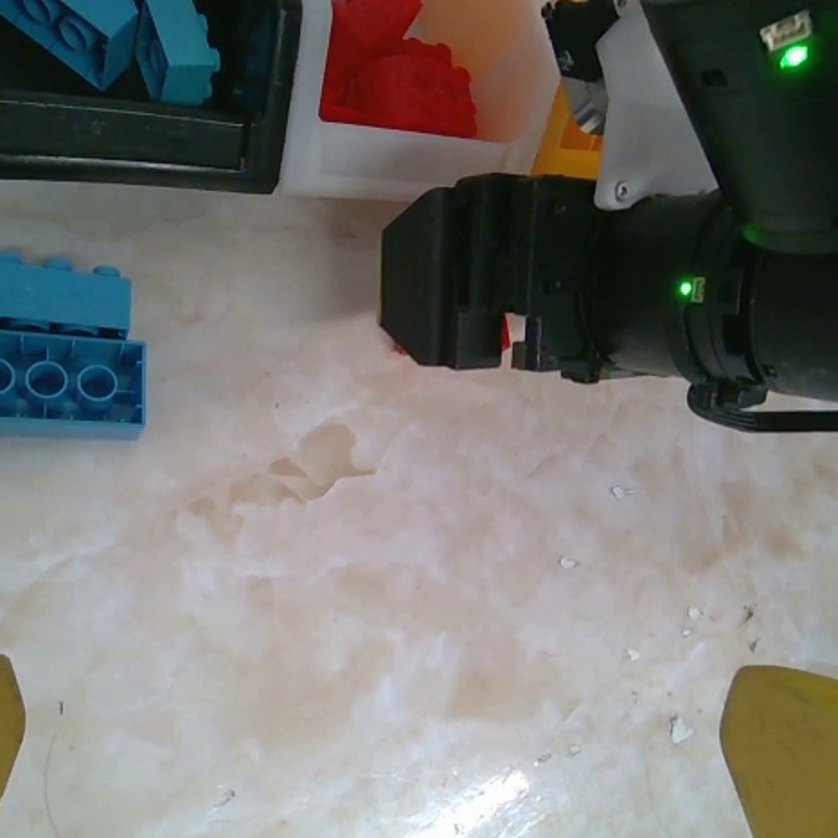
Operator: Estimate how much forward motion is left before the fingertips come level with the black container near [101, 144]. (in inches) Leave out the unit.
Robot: 7.8
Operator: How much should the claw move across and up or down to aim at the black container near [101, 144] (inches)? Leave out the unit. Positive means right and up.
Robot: [-3.8, +2.2]
